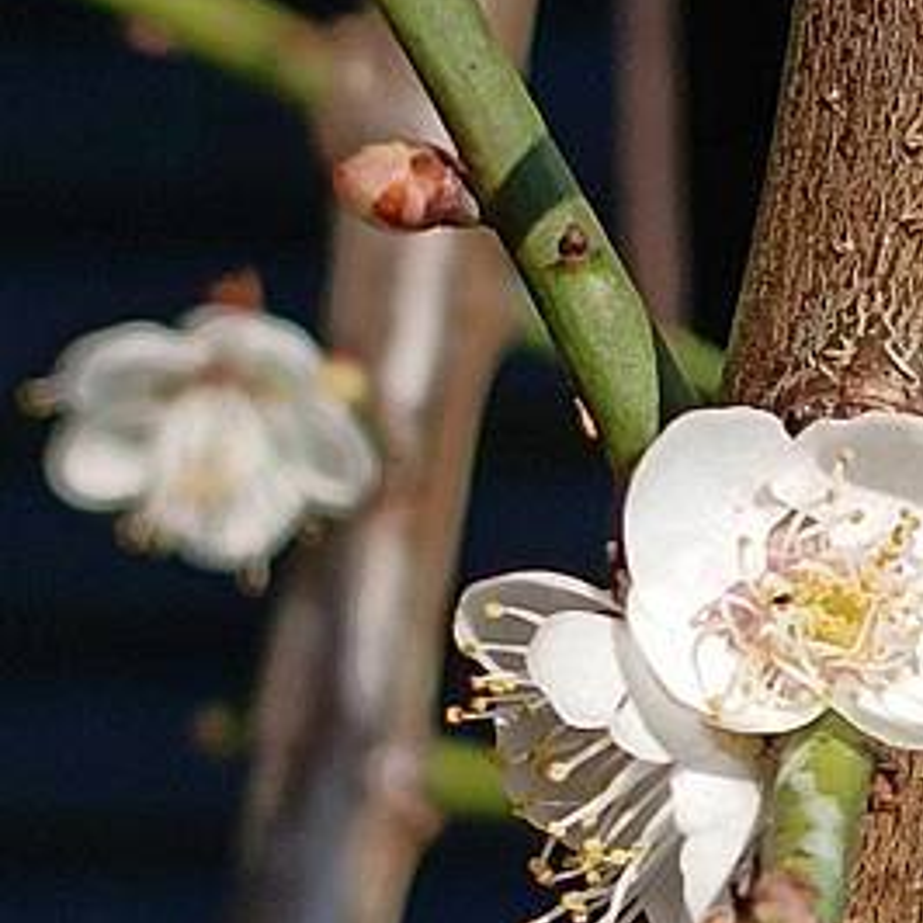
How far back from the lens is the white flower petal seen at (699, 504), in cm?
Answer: 26 centimetres
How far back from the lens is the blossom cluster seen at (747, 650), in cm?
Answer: 26 centimetres
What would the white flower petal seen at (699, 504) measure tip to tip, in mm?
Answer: 13 millimetres
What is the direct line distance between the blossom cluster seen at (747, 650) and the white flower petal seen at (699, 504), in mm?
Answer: 9 millimetres
